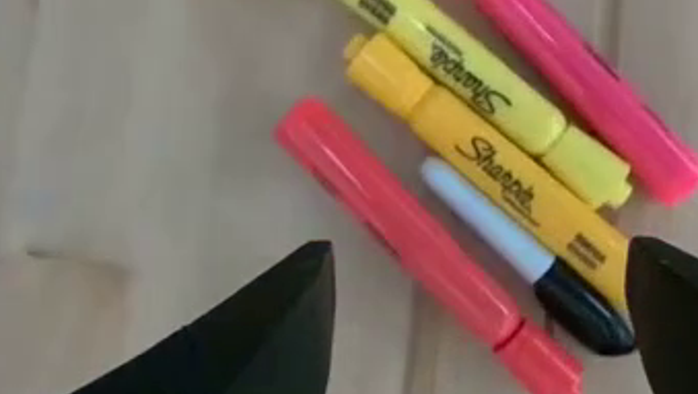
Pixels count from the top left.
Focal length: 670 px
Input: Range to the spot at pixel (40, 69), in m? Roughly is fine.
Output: I'd say 0.22m.
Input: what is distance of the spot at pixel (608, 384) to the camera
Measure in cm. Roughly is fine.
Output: Roughly 21cm from the viewpoint.
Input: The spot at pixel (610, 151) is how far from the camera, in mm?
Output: Its depth is about 206mm.
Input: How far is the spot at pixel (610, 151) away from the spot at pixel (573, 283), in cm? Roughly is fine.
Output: roughly 4cm
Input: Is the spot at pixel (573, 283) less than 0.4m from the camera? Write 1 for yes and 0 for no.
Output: 1
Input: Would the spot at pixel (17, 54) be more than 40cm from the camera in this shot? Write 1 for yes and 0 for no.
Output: 0
